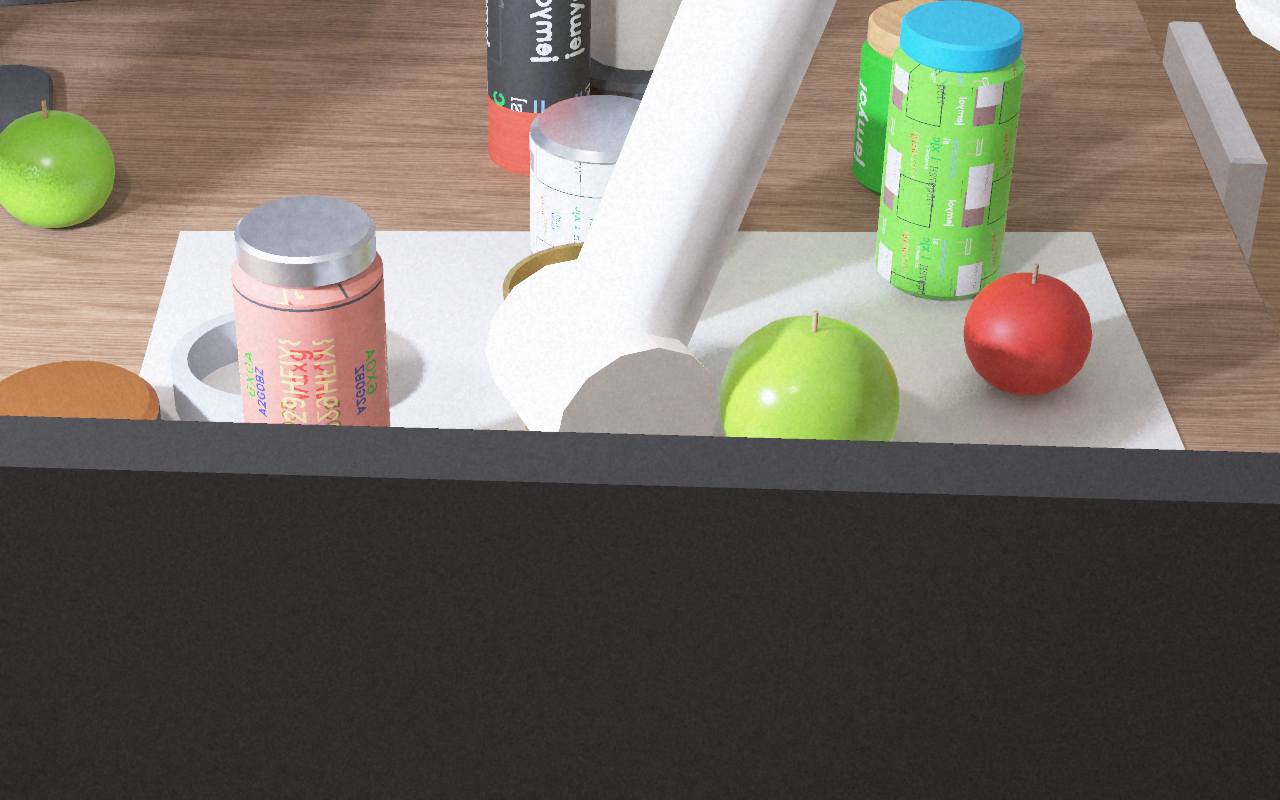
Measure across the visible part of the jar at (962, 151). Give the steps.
Real size ≈ 6.6 cm
Edge pixels: (885, 143), (1013, 157)
Size in the image = √((1013 − 885)² + (157 − 143)²) = 129 px
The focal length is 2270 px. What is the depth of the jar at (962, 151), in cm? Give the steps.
Depth = focal length × real size ÷ size in the image = 2270 × 6.6 ÷ 129 = 116.1 cm
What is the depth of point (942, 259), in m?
1.191
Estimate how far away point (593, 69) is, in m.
1.372
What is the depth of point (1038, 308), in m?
1.099
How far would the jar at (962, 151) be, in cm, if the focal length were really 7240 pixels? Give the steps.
Depth = focal length × real size ÷ size in the image = 7240 × 6.6 ÷ 129 = 370.4 cm
